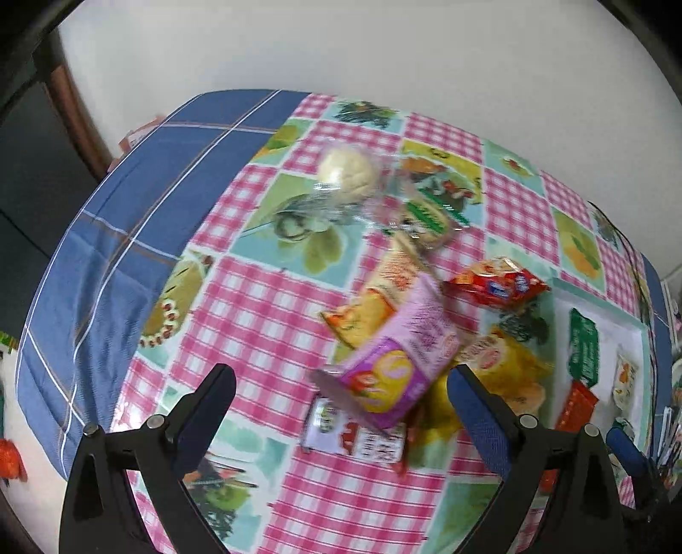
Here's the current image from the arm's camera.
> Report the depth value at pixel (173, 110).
Roughly 46.4 centimeters.
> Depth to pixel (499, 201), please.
Roughly 27.2 centimeters.
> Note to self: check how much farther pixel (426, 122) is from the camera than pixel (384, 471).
Roughly 16.4 centimeters.
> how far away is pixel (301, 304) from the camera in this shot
Roughly 21.2 centimeters.
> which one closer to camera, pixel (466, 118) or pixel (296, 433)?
Pixel (296, 433).
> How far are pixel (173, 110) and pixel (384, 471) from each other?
Roughly 83.9 centimeters.
